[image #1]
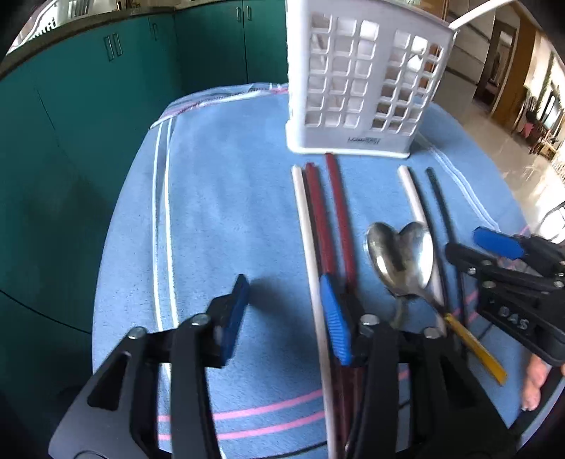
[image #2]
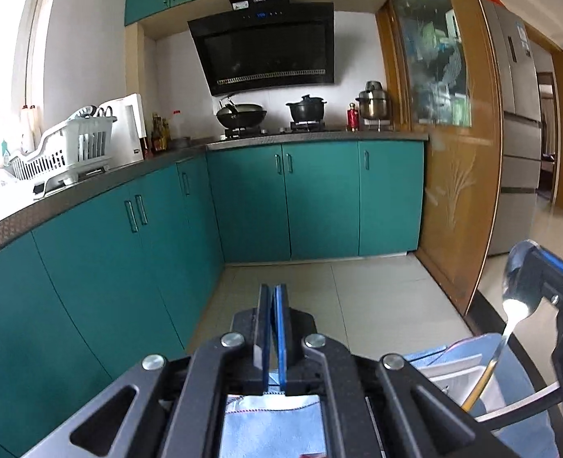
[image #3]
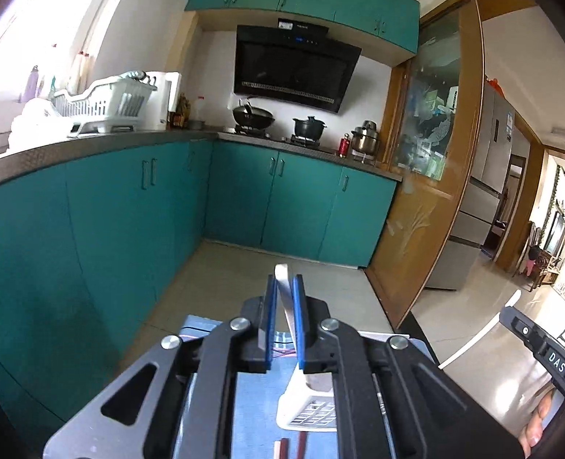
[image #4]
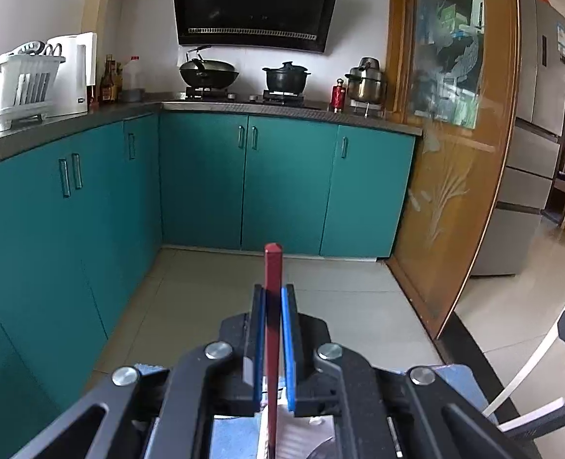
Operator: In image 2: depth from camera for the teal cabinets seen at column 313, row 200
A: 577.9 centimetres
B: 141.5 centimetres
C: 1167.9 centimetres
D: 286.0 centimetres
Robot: B
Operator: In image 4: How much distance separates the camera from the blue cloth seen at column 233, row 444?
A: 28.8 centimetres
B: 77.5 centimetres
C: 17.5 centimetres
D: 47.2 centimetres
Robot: A
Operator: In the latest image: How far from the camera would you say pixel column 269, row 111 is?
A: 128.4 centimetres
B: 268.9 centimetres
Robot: A
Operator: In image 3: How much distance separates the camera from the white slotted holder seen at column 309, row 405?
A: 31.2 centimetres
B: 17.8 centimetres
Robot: B
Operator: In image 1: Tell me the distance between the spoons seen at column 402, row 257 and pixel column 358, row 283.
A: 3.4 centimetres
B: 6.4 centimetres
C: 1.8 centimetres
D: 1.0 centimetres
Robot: A
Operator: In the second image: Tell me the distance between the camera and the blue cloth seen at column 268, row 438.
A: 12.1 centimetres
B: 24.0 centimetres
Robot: B
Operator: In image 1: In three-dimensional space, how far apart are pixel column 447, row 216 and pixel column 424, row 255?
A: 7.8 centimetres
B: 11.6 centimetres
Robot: A
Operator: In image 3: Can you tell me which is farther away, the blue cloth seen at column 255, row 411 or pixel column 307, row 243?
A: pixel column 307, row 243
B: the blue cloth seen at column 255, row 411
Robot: A
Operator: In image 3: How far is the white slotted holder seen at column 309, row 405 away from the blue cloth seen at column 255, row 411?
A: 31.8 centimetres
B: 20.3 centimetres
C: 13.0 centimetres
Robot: C
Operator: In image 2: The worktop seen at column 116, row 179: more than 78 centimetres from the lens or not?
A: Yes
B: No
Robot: B
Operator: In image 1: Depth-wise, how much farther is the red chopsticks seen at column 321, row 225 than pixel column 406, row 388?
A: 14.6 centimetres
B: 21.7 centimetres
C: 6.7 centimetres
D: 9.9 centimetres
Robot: C
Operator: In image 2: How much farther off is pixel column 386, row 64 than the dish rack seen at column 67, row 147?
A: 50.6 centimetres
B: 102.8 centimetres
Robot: B
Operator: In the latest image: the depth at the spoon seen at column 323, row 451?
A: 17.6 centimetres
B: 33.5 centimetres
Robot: A
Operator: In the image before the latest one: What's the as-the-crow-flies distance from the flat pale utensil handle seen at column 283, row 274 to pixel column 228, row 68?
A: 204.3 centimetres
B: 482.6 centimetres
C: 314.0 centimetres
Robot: A
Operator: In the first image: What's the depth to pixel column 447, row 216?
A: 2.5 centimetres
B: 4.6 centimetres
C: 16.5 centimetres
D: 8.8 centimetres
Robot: C
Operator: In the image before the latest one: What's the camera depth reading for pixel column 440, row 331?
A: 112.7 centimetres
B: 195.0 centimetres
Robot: A
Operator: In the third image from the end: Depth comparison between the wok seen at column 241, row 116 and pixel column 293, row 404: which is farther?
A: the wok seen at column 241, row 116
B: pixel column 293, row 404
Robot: A
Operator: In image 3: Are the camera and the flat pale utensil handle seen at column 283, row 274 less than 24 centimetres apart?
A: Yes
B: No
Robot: A
